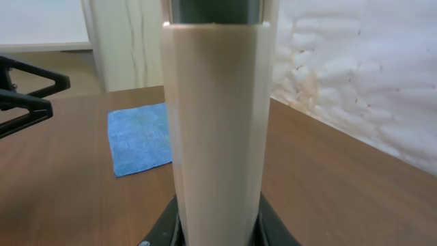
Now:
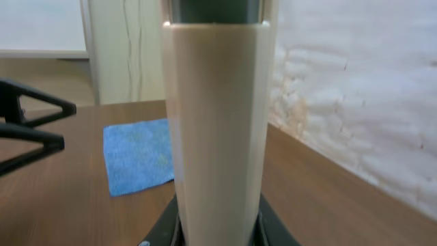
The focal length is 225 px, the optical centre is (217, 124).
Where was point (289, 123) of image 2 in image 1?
[299, 99]
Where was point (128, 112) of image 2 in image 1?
[133, 97]
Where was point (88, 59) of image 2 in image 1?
[92, 50]
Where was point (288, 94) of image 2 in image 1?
[297, 68]
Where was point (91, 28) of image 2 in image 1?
[93, 18]
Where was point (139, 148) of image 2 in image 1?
[144, 130]
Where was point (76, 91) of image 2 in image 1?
[82, 83]
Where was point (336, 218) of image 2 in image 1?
[355, 190]
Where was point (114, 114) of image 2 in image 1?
[118, 100]
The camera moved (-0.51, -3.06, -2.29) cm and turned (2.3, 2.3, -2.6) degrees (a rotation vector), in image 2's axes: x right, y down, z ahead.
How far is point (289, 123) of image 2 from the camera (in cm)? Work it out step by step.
In image 1: (299, 99)
Lens distortion: small
With the camera's turn undone = (299, 99) rotated by (-2.3, -2.3, 2.6) degrees = (289, 112)
Parallax in y = 112 - 123 = -11 px
Pixels from centre = 112 - 124 = -12 px
Depth = (focal length · move down - pixels from centre · move ahead) / parallax = (225 · (-3.06) - (-12) · (-2.29)) / (-11) = (-688.5 - 27.48) / (-11) = -715.98 / (-11) = 65.1 cm
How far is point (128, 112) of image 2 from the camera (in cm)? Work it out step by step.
In image 1: (133, 97)
Lens distortion: small
With the camera's turn undone = (133, 97) rotated by (-2.3, -2.3, 2.6) degrees = (124, 102)
Parallax in y = 102 - 112 = -10 px
Pixels from centre = 102 - 124 = -22 px
Depth = (focal length · move down - pixels from centre · move ahead) / parallax = (225 · (-3.06) - (-22) · (-2.29)) / (-10) = (-688.5 - 50.38) / (-10) = -738.88 / (-10) = 73.9 cm
